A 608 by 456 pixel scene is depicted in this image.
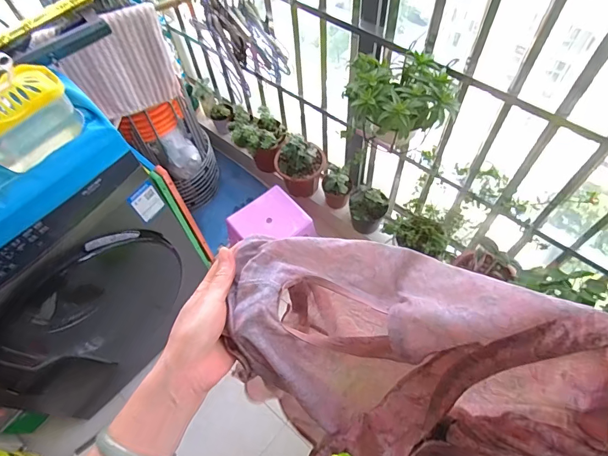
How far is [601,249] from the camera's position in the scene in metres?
0.933

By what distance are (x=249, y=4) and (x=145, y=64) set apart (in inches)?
13.60

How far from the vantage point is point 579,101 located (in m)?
0.750

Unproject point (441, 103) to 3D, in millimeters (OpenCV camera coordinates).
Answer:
(282, -256, 806)

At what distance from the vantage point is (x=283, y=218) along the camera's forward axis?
1.375 meters

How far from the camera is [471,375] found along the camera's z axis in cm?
37.8

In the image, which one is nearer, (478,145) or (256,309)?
(256,309)

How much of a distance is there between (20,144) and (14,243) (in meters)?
0.181

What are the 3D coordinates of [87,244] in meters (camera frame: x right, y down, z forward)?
(-0.466, 0.035, 0.843)

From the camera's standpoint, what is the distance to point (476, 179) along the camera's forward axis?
3.561ft

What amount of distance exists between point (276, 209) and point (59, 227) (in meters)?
0.734

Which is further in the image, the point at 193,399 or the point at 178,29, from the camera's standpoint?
the point at 178,29

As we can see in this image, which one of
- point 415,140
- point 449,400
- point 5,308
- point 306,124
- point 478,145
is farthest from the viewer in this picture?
point 306,124

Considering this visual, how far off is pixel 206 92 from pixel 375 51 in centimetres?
92.3

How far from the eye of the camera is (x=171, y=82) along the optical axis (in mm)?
1159

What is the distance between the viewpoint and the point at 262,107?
1.524 m

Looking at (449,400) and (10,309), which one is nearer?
(449,400)

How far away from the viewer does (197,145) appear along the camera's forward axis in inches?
58.85

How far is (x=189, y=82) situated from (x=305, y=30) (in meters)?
0.852

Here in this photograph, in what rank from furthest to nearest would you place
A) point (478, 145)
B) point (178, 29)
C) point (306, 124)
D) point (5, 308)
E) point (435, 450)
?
point (178, 29), point (306, 124), point (478, 145), point (5, 308), point (435, 450)

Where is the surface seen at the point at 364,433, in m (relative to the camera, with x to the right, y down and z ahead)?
(0.065, 0.221, 0.421)

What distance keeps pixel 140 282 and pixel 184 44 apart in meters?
1.024

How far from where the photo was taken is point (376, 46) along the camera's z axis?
101.1cm
